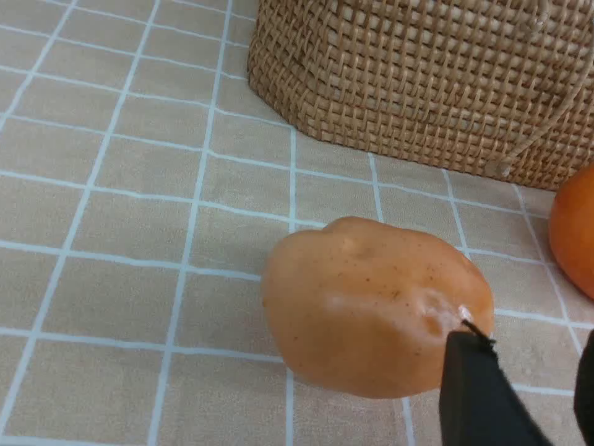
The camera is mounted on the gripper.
Input: Is the separation between the spot at (467,273) and the camera under 0.09 metres? Return a boolean.
Output: false
Input: Is the separation between the spot at (331,147) and the camera under 0.6 metres? Return a boolean.
Output: true
Input: Is the separation between the spot at (421,79) and the camera under 0.6 metres? Return a boolean.
Output: true
